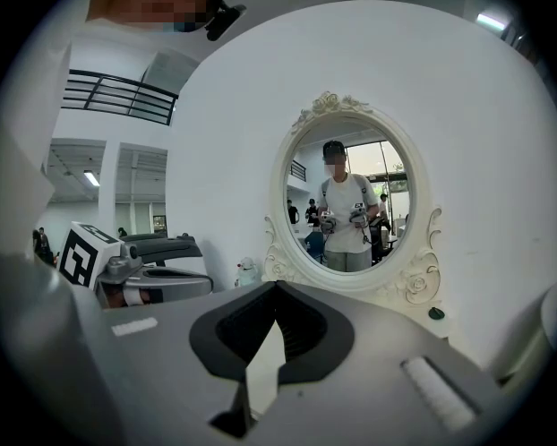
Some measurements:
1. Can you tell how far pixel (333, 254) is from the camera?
47.8 centimeters
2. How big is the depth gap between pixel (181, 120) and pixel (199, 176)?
33.0 centimeters
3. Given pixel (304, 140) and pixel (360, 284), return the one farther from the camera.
pixel (304, 140)
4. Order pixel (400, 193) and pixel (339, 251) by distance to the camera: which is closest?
pixel (400, 193)
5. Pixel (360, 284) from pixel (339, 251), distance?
13.5 centimeters
